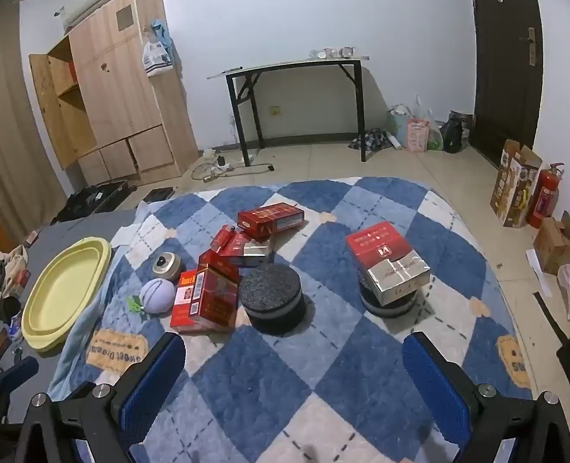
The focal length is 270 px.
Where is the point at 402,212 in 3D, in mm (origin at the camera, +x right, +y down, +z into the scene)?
(202, -36, 433)

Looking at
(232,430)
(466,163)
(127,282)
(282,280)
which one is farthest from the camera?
(466,163)

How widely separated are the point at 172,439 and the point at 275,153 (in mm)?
2009

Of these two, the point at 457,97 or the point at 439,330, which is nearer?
the point at 439,330

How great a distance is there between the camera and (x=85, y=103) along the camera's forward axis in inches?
62.62

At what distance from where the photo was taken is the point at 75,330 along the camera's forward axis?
1.073 feet

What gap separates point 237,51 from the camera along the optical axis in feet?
5.689

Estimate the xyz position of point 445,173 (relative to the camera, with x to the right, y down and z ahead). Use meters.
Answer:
(1.053, -0.407, 1.527)

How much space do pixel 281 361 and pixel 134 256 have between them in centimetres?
38.8

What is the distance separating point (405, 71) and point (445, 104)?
434 mm

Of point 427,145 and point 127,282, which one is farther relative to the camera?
point 427,145

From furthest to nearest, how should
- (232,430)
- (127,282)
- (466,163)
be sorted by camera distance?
(466,163) > (127,282) > (232,430)

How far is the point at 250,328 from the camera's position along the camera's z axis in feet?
1.070

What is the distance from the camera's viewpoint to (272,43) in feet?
5.486

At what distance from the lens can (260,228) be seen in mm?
409

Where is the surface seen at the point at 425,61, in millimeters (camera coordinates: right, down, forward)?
(1052, -1346, 1564)

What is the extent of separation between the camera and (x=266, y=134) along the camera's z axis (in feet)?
7.121

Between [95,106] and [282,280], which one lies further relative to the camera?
[95,106]

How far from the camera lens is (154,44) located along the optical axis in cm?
138.2

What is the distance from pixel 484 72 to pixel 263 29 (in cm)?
171.7

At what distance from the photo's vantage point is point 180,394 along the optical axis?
0.269 metres

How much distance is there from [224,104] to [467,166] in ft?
6.375

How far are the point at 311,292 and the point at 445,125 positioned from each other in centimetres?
206.1
